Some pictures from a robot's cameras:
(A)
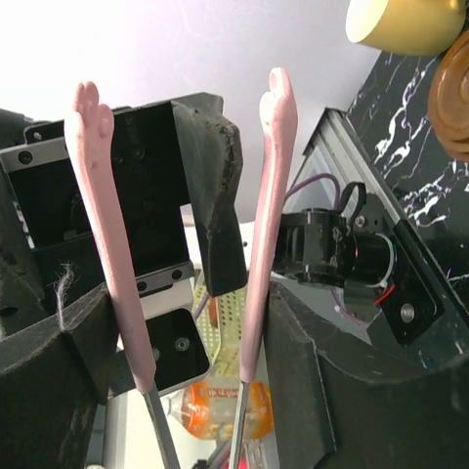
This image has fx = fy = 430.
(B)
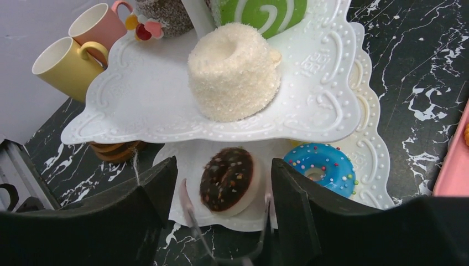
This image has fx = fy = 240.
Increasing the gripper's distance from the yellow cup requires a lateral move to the right.
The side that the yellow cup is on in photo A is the right.
